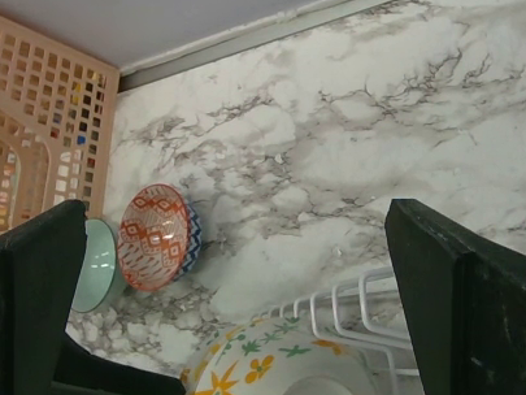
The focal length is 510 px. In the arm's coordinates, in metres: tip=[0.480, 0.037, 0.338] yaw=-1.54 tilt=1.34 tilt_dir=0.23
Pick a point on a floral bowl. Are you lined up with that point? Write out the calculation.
Floral bowl: at (278, 389)
Going straight down, the gripper lands at: (508, 292)
Gap right in the image ≈ -0.077 m
Gap up in the image ≈ -0.058 m
Image right, in the arm's axes = (cos(yaw), sin(yaw)) = (cos(-1.54), sin(-1.54)) = (0.031, -1.000)
Image up, in the arm's axes = (-sin(yaw), cos(yaw)) = (1.000, 0.031)
Move = gap right * image right + gap up * image up = -0.077 * (0.031, -1.000) + (-0.058) * (1.000, 0.031) = (-0.060, 0.075) m
Goal = tip + move = (0.480, 0.037) + (-0.060, 0.075) = (0.420, 0.112) m
Length of the move = sqrt((-0.060)^2 + 0.075^2) = 0.096 m
Lined up (within 0.02 m)? 0.096 >= 0.02, so no
